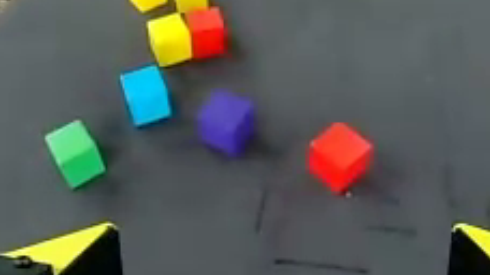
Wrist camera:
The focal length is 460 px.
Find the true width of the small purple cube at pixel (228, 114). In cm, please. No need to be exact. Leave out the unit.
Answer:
4
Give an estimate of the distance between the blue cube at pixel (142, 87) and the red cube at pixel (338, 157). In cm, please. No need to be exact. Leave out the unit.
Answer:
15
